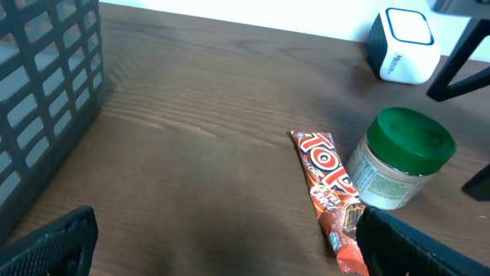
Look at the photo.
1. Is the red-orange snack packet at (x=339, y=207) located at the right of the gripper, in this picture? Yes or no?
Yes.
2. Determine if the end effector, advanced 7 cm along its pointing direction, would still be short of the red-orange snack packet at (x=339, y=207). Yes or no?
Yes.
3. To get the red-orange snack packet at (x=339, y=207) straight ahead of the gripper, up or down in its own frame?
Down.
